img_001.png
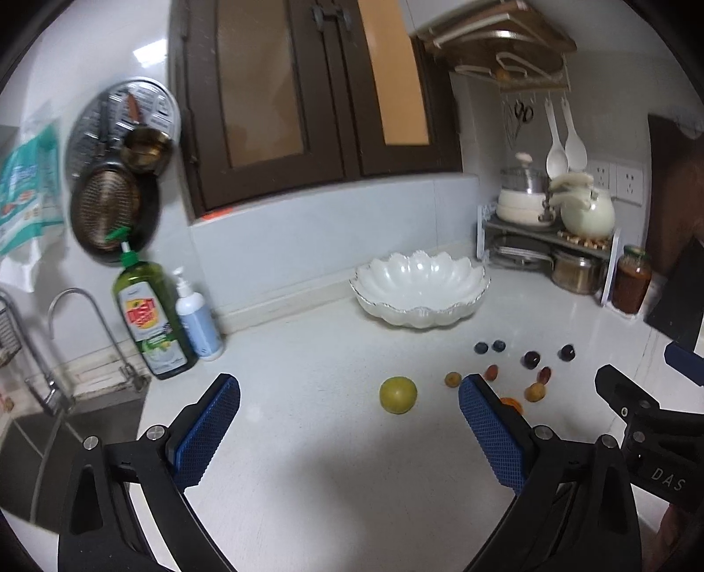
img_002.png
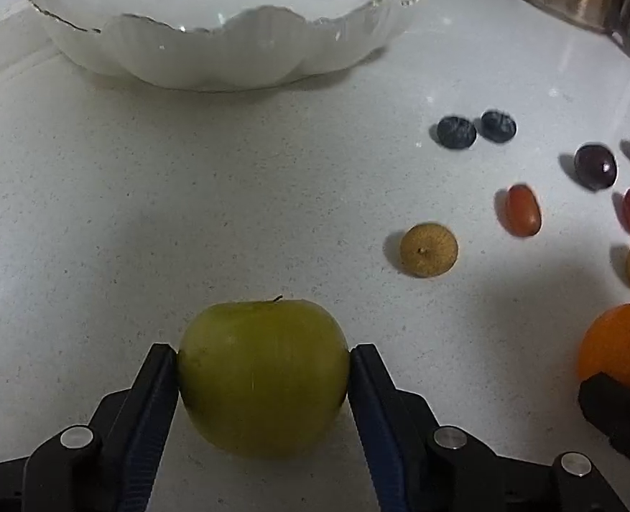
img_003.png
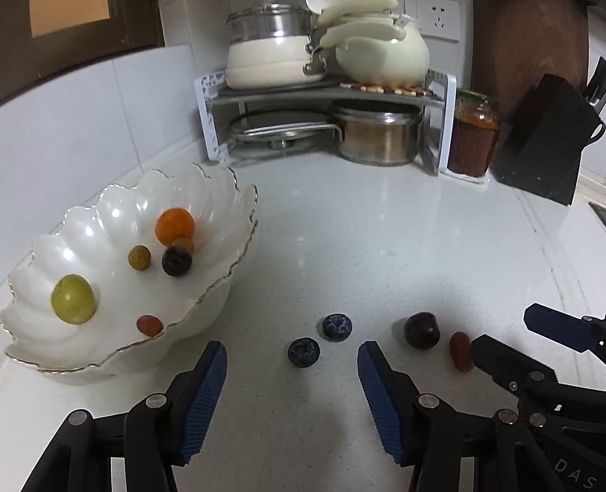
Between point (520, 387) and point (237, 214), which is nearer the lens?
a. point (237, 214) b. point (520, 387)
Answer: b
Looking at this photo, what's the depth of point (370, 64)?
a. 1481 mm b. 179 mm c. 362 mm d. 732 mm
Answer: c
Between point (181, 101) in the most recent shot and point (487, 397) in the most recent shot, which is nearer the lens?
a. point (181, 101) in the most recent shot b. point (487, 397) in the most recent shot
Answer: b
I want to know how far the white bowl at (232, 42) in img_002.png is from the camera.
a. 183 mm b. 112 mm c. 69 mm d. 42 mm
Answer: a
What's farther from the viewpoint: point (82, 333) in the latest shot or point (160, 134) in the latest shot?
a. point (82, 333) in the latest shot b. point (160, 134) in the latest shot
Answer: b
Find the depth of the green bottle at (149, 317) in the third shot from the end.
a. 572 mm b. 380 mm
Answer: b
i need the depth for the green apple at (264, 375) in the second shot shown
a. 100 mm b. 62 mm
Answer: a
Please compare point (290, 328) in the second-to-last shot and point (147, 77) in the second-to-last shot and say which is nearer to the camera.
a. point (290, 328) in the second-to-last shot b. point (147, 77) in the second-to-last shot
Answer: a
